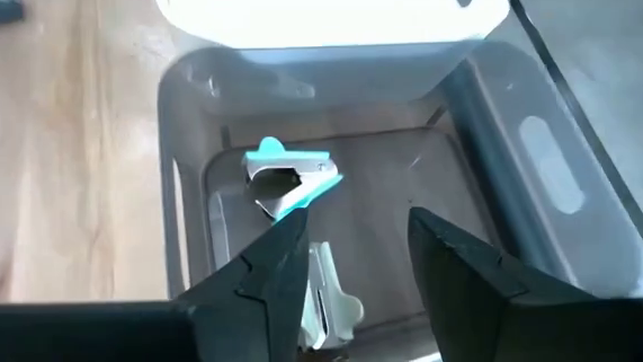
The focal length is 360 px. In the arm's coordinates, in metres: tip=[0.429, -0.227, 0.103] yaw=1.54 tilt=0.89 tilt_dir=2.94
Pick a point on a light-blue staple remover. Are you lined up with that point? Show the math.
Light-blue staple remover: at (313, 166)
Spot straight below the gripper: (315, 278)
Offset right in the picture ≈ -0.003 m
Offset up in the picture ≈ 0.063 m
Picture right, in the arm's axes = (cos(yaw), sin(yaw)) = (cos(1.54), sin(1.54)) = (0.031, 1.000)
Picture up, in the arm's axes = (-sin(yaw), cos(yaw)) = (-1.000, 0.031)
Move = offset right × picture right + offset up × picture up = -0.003 × (0.031, 1.000) + 0.063 × (-1.000, 0.031) = (-0.063, -0.001) m
New position = tip + move = (0.429, -0.227) + (-0.063, -0.001) = (0.366, -0.228) m
Length of the move = √((-0.063)² + (-0.001)²) = 0.063 m
Lined up (within 0.02 m)? 0.063 ≥ 0.02, so no
